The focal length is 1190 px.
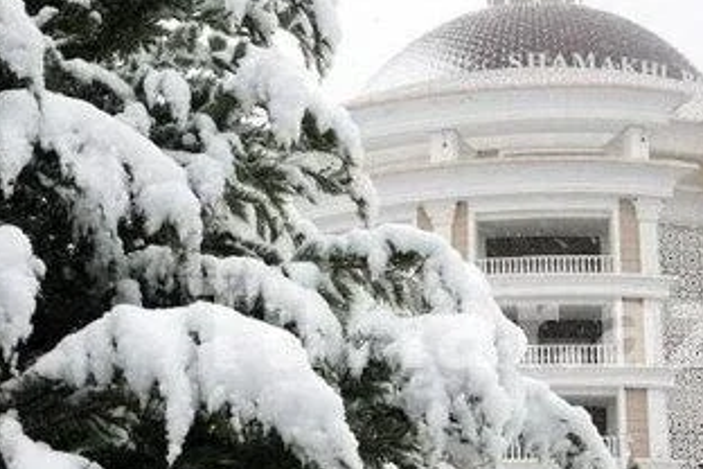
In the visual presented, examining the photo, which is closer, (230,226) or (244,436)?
(244,436)

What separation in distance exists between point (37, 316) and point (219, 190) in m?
0.72

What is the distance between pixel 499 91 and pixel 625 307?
25.5ft

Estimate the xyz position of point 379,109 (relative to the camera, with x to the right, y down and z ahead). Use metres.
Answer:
(0.87, -3.73, 35.75)

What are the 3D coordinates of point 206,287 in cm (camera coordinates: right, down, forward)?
(-41, 15, 343)

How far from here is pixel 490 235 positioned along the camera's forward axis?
3466 cm

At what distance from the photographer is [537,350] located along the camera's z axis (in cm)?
3112

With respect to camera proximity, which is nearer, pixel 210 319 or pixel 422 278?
pixel 210 319

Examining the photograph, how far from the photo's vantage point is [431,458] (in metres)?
3.72

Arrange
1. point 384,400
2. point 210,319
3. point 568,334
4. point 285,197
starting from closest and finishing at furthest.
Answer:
point 210,319
point 384,400
point 285,197
point 568,334

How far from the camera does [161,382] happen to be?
2612mm

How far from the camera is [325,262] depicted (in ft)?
12.4

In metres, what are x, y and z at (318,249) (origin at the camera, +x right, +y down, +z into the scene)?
(-0.10, 0.05, 3.82)

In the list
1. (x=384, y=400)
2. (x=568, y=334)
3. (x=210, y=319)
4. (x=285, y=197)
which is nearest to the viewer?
(x=210, y=319)

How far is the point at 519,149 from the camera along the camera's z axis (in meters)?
35.8

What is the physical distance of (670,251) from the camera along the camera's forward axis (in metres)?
34.5

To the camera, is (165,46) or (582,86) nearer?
(165,46)

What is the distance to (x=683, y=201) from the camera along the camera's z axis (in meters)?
34.9

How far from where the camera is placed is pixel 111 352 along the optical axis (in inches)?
108

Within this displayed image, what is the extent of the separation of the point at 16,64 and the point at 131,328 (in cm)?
78

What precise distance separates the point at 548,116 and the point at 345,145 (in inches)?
1244

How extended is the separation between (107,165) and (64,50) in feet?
3.92

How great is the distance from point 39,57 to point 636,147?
3187 cm
